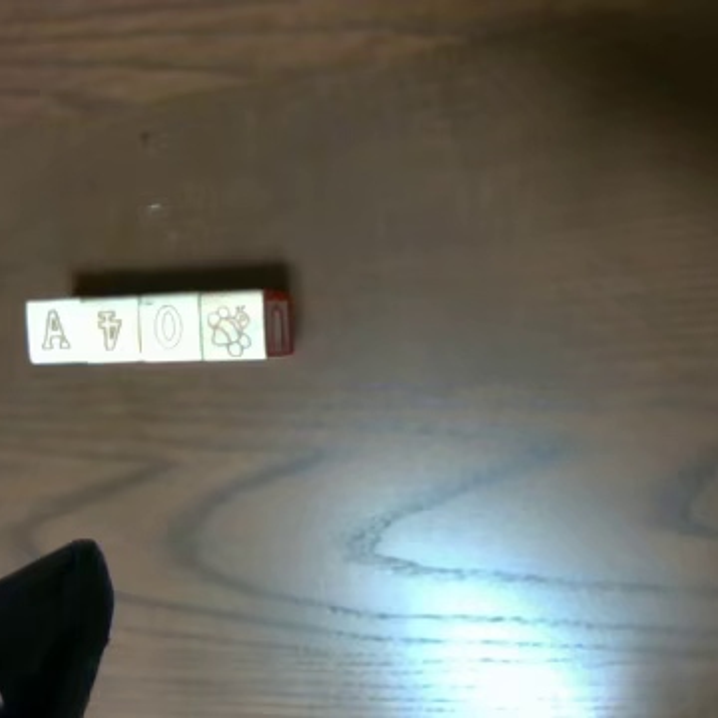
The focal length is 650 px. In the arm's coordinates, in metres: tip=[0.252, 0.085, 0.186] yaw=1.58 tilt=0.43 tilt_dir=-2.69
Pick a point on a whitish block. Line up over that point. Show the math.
Whitish block: pixel (168, 310)
Where the gripper would land: (504, 419)
Gap right in the image ~ -0.146 m
Gap up in the image ~ 0.046 m
Image right, in the arm's axes = (cos(yaw), sin(yaw)) = (cos(1.58), sin(1.58)) = (-0.009, 1.000)
Image up, in the arm's axes = (-sin(yaw), cos(yaw)) = (-1.000, -0.009)
Move = gap right * image right + gap up * image up = -0.146 * (-0.009, 1.000) + 0.046 * (-1.000, -0.009) = (-0.045, -0.146) m
New position = tip + move = (0.252, 0.085) + (-0.045, -0.146) = (0.207, -0.061) m
Length of the move = sqrt((-0.045)**2 + (-0.146)**2) = 0.153 m
Lined up before moving (within 0.02 m)? 0.153 >= 0.02, so no
